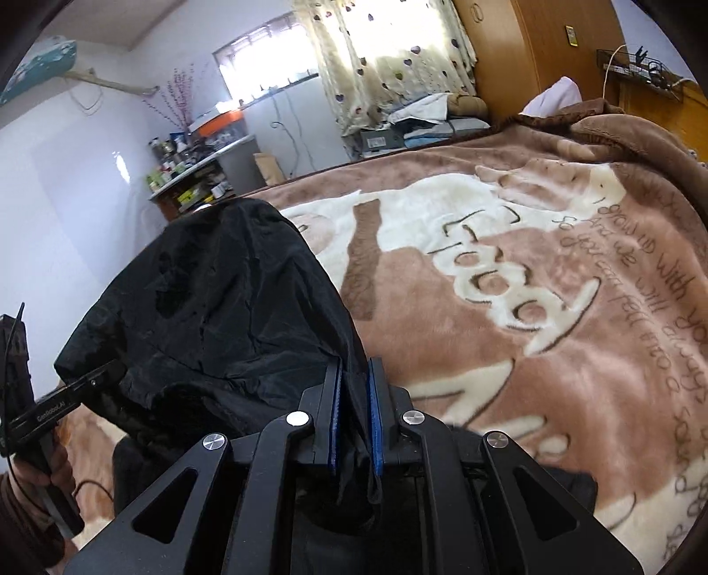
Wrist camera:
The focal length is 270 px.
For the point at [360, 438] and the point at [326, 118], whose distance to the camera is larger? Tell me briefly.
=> The point at [326, 118] is deeper.
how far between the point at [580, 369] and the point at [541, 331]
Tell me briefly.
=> Roughly 2.6 inches in a straight line.
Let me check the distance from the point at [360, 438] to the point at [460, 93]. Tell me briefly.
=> About 64.7 inches apart.
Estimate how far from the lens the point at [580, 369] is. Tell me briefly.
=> It's about 7.9 inches away.
